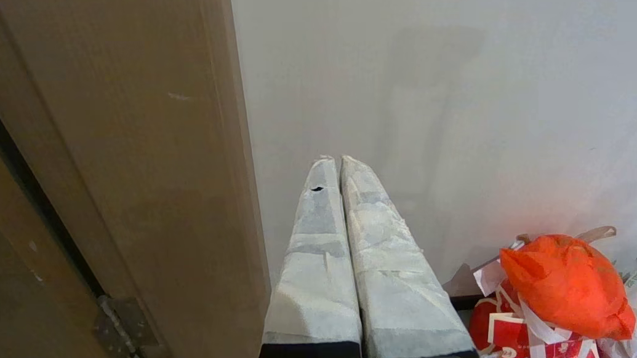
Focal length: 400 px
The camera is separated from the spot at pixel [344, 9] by 0.53 m.
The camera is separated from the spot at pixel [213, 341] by 0.70 m.
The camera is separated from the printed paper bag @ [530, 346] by 0.72 m.
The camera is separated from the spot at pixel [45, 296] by 0.50 m.
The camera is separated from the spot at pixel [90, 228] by 0.52 m.
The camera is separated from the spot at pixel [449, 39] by 0.57 m.
